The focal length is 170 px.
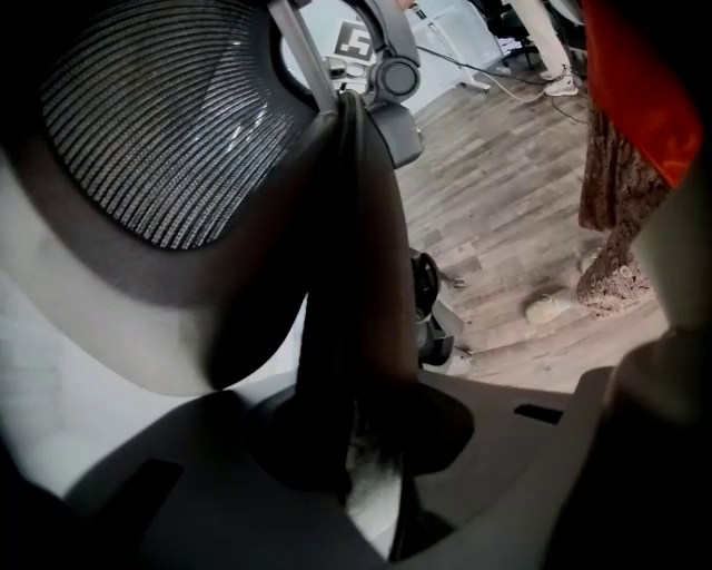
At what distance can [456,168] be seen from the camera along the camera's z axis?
0.985 m

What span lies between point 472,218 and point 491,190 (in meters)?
0.232

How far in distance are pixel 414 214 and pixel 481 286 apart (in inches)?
28.08

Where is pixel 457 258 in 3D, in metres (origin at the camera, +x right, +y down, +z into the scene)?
(0.615, -0.150, 0.909)

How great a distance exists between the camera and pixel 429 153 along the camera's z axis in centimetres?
117.5

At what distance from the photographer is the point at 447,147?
1.055 metres

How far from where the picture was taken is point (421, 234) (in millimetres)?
1119

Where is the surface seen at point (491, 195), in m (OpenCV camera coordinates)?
(0.844, -0.550, 0.801)

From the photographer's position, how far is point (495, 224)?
0.775 metres

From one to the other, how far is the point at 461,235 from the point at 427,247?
0.755 feet

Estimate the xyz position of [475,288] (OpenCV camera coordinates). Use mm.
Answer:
(678, 28, 827)

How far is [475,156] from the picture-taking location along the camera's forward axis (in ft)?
2.897

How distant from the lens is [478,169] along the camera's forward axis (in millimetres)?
863

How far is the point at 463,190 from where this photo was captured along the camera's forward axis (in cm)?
93.9

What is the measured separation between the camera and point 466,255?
0.875 m

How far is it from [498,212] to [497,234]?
14.6 centimetres

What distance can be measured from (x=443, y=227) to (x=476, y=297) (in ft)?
1.640
